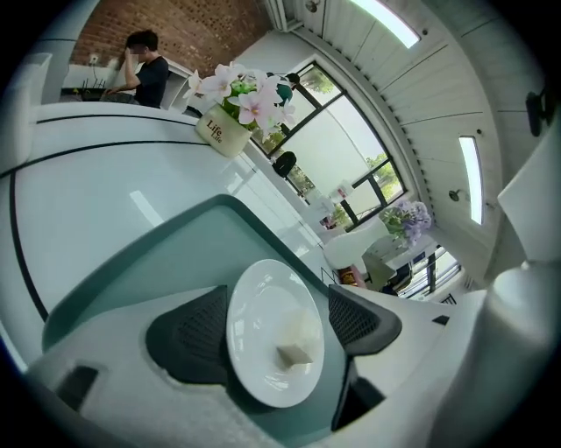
Determine whether the plate @ 264,324 is positioned at a distance of less than 20 cm from the camera. Reply YES or NO.
Answer: YES
Determine whether the point at 273,229 is positioned at a distance of less than 11 cm from the camera. Reply YES or NO.
Answer: NO
Determine whether the point at 265,102 is positioned at a distance of less than 8 cm from the camera. Reply YES or NO.
Answer: NO
Determine whether the point at 331,174 is positioned at a distance of less than 150 cm from the camera. Reply YES or NO.
Answer: NO
Determine whether the point at 188,124 is positioned at a distance of less than 10 cm from the camera. Reply YES or NO.
Answer: NO
Determine whether the point at 247,216 is positioned at a distance of less than 30 cm from the camera. Reply YES or NO.
Answer: YES
